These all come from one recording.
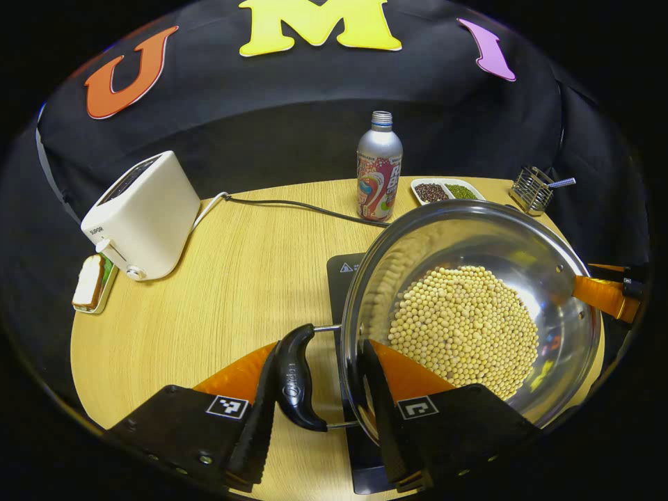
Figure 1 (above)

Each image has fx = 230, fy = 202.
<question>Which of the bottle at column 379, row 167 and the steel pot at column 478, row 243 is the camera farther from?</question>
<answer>the bottle</answer>
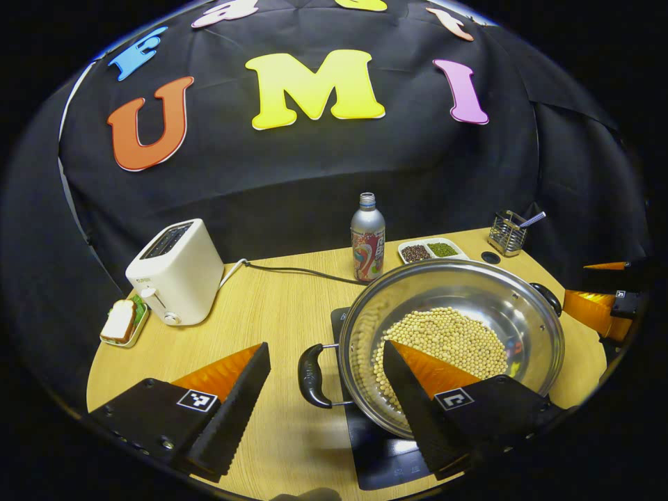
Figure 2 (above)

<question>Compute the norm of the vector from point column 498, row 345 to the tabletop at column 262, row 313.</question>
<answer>0.385 metres</answer>
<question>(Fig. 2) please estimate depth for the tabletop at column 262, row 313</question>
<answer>0.381 metres</answer>
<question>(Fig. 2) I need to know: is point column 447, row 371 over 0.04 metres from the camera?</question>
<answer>yep</answer>
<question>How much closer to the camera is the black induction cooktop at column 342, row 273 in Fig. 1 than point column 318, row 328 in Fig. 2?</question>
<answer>0.111 metres</answer>
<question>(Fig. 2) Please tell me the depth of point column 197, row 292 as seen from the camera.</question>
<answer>0.352 metres</answer>
